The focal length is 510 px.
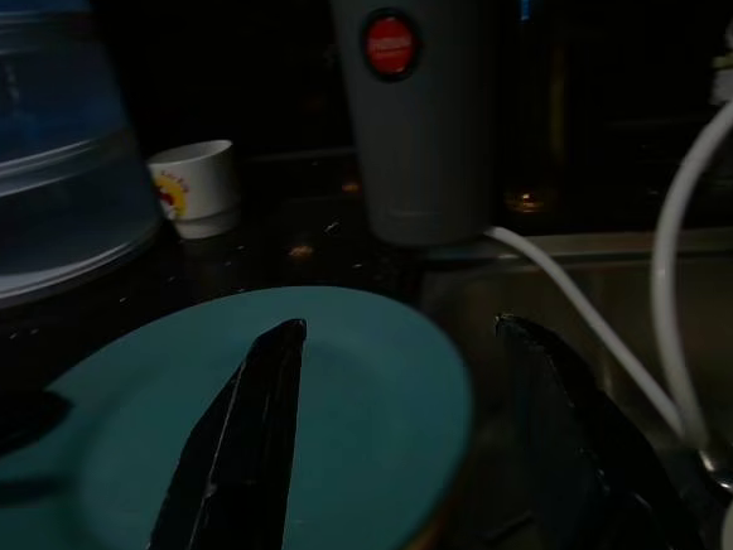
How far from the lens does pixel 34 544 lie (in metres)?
0.19

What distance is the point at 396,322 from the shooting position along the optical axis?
0.896 ft

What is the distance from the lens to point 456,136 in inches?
14.71

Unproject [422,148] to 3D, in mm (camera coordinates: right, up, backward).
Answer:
(41, 95, -378)

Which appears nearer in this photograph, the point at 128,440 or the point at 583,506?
the point at 583,506

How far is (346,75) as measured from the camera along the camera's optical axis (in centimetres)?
39.0

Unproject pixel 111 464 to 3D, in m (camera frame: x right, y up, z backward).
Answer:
(-0.115, -0.086, -0.231)

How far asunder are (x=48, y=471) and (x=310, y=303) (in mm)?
148

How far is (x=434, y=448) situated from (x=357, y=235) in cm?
28.5

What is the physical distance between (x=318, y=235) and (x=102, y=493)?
0.30 m

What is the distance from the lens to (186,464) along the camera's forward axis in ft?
0.23

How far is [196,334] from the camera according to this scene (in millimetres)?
307

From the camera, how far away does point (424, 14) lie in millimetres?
334

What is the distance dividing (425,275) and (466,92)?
0.14m

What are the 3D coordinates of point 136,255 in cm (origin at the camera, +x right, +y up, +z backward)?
(-22.0, 1.9, -48.3)

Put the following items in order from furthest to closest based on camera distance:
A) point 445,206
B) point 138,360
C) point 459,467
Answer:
point 445,206
point 138,360
point 459,467

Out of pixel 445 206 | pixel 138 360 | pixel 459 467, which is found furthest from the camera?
pixel 445 206

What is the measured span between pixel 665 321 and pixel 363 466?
0.600 ft

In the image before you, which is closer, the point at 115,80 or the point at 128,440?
the point at 128,440

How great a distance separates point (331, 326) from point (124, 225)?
0.967ft

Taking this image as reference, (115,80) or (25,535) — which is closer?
(25,535)

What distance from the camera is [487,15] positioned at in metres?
0.35

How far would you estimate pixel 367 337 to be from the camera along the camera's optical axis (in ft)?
0.89
